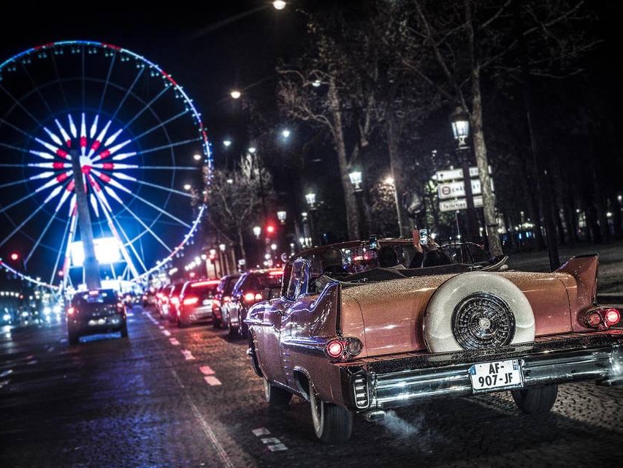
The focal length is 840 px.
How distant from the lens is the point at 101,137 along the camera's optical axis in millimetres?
44403

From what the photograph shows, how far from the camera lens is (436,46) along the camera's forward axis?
24.3m

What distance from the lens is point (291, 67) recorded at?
119ft

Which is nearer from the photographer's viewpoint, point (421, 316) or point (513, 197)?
point (421, 316)

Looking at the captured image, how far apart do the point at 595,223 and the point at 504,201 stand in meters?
6.33

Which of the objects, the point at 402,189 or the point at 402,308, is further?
the point at 402,189

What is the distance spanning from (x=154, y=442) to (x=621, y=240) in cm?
5094

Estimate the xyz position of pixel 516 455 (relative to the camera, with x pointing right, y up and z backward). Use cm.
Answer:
(139, -150, -571)

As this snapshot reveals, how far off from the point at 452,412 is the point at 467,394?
2059 mm

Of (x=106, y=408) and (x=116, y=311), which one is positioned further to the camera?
(x=116, y=311)

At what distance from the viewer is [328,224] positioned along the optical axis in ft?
182

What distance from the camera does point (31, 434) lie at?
29.8 ft

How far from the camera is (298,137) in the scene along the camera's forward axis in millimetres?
40947

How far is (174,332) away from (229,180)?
4447 centimetres

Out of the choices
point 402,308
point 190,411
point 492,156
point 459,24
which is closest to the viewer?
point 402,308

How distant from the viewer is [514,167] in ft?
152

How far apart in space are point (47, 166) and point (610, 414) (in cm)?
3998

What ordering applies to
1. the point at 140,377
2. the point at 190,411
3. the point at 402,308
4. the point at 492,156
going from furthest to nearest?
the point at 492,156 > the point at 140,377 > the point at 190,411 > the point at 402,308

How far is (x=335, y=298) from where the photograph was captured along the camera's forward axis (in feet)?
20.0

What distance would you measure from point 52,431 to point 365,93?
27585mm

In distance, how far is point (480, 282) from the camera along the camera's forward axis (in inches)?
233

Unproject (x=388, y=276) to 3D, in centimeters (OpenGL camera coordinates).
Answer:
(62, -34, -677)

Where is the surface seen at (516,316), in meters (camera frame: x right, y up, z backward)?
(1.45, -0.58, -5.98)
